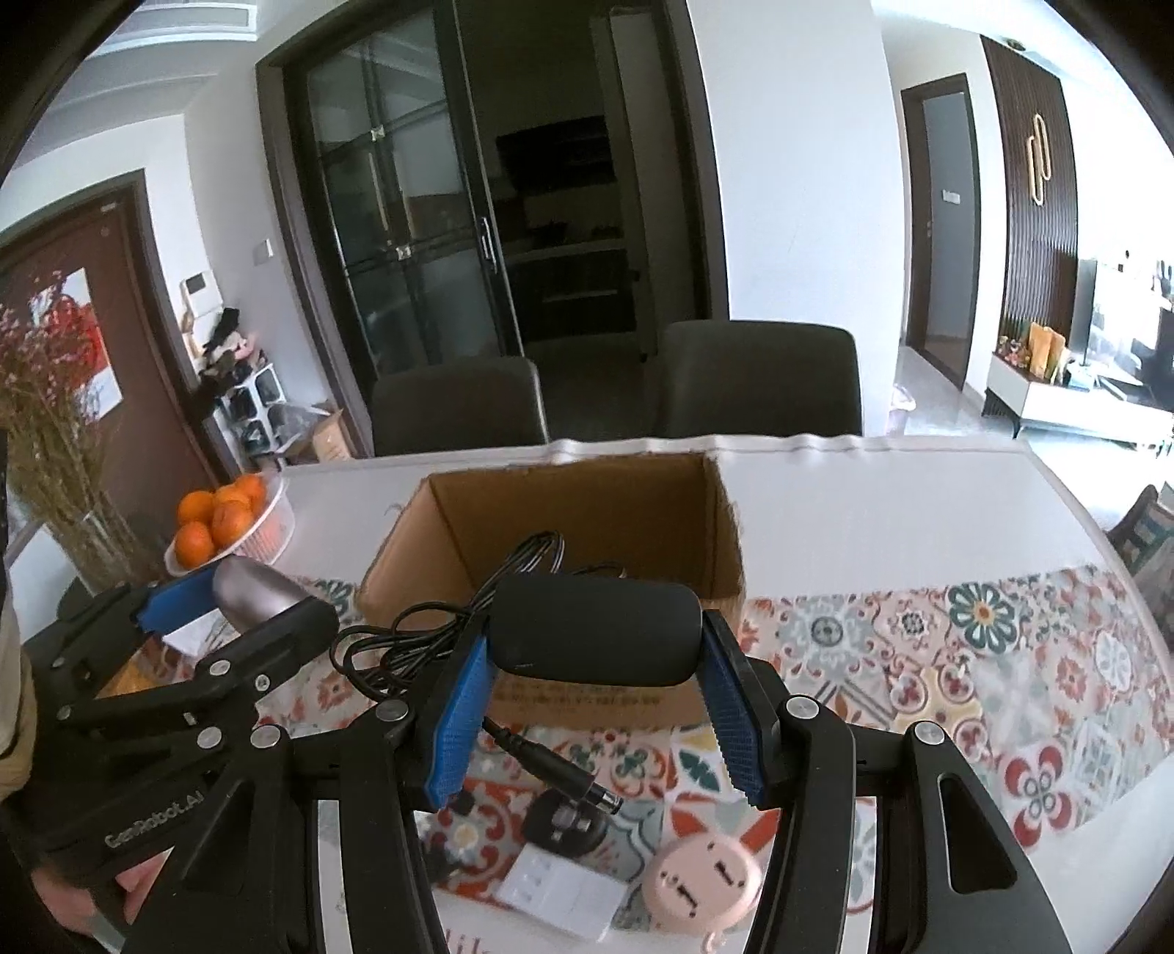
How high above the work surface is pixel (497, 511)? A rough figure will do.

Approximately 118mm

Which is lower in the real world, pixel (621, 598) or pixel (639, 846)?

Pixel (639, 846)

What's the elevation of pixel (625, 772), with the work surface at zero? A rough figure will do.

Approximately 0mm

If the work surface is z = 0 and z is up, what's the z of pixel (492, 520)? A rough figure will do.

Approximately 108mm

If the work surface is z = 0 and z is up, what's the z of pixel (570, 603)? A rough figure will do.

Approximately 253mm

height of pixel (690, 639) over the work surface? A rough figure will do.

Approximately 245mm

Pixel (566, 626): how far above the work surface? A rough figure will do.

Approximately 252mm

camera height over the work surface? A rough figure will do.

Approximately 332mm

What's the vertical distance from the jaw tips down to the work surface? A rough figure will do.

Approximately 226mm

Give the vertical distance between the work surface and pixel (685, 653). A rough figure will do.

Approximately 242mm

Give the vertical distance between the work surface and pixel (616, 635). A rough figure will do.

Approximately 249mm

